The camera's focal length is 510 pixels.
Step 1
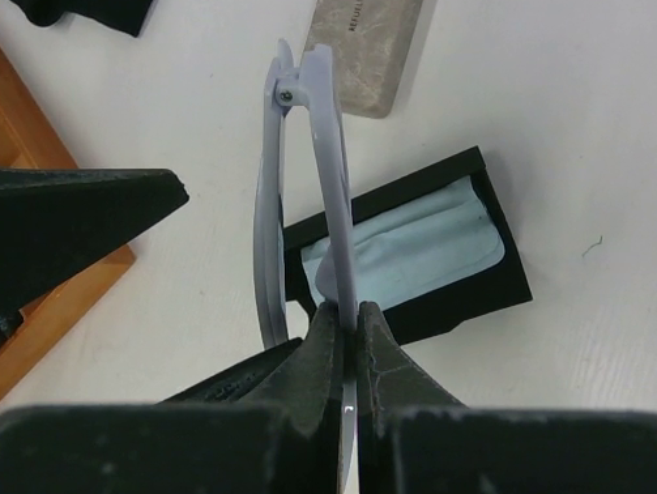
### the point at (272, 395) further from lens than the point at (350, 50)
No.

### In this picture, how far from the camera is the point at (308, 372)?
Seen from the camera, the point at (308, 372) lies at a depth of 91 mm.

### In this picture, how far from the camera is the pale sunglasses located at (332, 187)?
Looking through the camera, the pale sunglasses located at (332, 187) are about 97 mm away.

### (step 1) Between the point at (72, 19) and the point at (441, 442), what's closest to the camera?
Out of the point at (72, 19) and the point at (441, 442), closest to the camera is the point at (441, 442).

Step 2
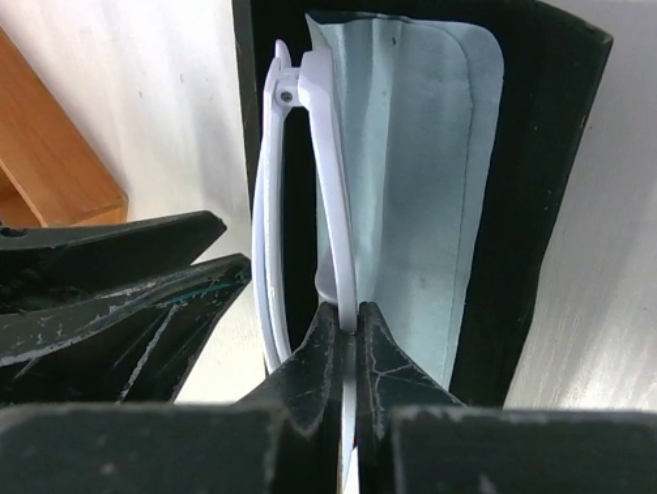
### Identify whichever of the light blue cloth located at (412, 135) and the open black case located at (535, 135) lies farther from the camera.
Between the light blue cloth located at (412, 135) and the open black case located at (535, 135), the more distant from the lens is the light blue cloth.

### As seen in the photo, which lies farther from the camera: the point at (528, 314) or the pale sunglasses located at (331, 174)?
Comparing the pale sunglasses located at (331, 174) and the point at (528, 314), the more distant object is the point at (528, 314).

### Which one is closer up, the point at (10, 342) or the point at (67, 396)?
Looking at the point at (10, 342) and the point at (67, 396), the camera sits closer to the point at (10, 342).

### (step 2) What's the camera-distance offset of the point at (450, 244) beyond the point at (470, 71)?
Along the optical axis, the point at (450, 244) lies beyond the point at (470, 71) by 28 mm.

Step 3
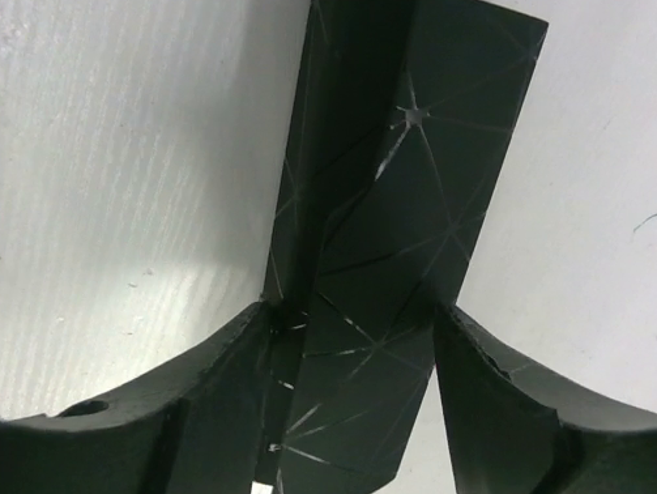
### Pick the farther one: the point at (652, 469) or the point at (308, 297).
Of the point at (652, 469) and the point at (308, 297), the camera is farther from the point at (308, 297).

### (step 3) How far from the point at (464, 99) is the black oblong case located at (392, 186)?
The 3D distance between the black oblong case located at (392, 186) and the point at (464, 99) comes to 27 mm.

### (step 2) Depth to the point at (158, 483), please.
The camera sees the point at (158, 483) at a depth of 32 mm.

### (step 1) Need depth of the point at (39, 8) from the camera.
The image puts the point at (39, 8) at a depth of 473 mm.

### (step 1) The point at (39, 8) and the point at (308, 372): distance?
The real-world distance between the point at (39, 8) and the point at (308, 372) is approximately 516 mm.

